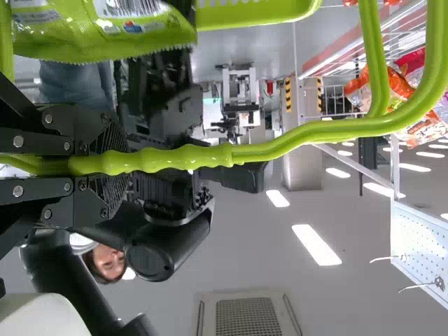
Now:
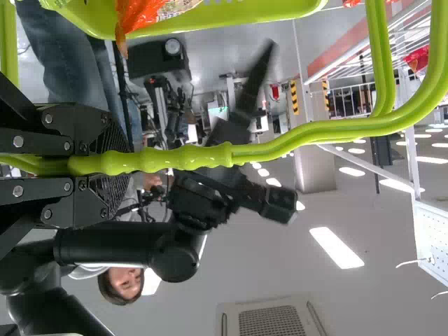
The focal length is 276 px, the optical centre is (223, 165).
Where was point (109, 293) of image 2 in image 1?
[92, 272]
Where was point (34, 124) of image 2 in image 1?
on the gripper
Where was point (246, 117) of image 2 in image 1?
moved
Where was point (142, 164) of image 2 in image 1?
moved
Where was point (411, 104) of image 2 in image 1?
moved
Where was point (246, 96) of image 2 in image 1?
moved
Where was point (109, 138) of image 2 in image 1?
on the gripper
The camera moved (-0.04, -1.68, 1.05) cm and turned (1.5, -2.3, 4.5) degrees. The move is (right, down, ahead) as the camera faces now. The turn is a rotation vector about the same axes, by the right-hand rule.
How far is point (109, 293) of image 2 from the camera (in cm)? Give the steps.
Same point in image 1: (92, 272)
Lens distortion: small
Corrected for the turn = (92, 272) rotated by (-1.5, 2.3, -4.5) degrees = (113, 288)
Disparity in y = 288 − 293 = -5 px, too small to triangulate
Depth ≈ 118.3 cm
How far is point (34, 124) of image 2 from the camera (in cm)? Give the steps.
Same point in image 1: it moves with the camera, so can't triangulate
Depth ≈ 12.5 cm
